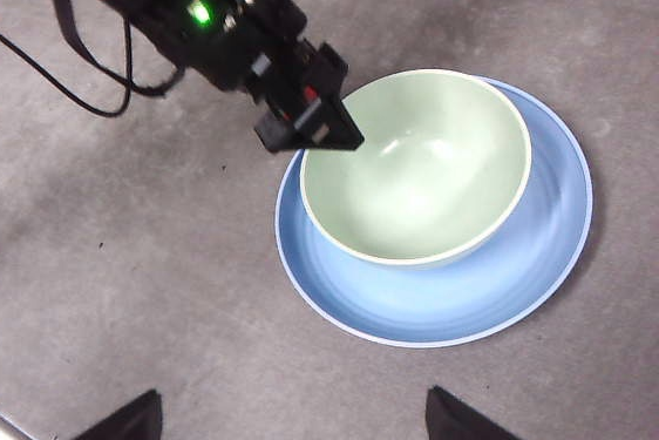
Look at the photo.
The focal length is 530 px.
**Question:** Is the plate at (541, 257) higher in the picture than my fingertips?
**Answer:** Yes.

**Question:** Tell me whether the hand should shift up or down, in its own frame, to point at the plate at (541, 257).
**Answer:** Down.

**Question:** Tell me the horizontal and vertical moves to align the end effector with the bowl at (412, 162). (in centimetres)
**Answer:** Right: 8.7 cm, up: 1.1 cm.

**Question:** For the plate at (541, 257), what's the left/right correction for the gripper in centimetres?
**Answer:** Right: 15.3 cm.

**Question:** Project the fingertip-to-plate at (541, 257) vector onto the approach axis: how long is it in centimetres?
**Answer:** 20.8 cm.

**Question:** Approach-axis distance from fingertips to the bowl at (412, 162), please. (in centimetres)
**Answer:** 28.7 cm.

